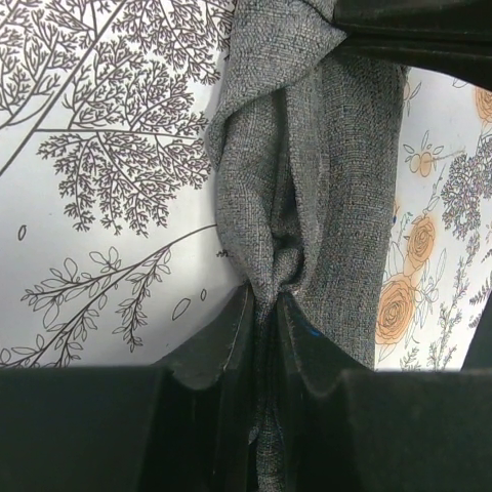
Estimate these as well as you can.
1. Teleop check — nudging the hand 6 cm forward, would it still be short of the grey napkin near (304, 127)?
No.
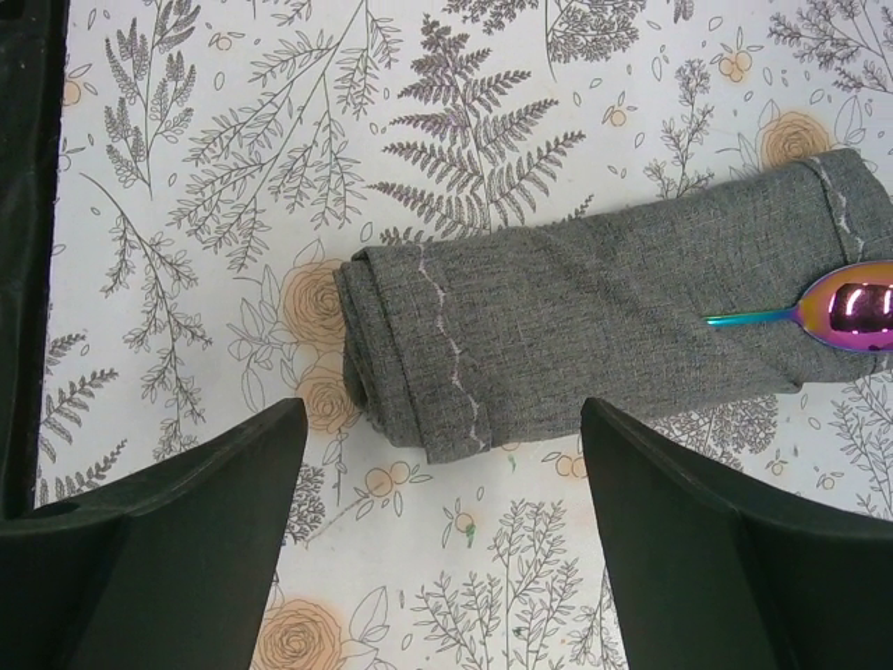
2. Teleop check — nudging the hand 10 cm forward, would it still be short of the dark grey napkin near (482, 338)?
No.
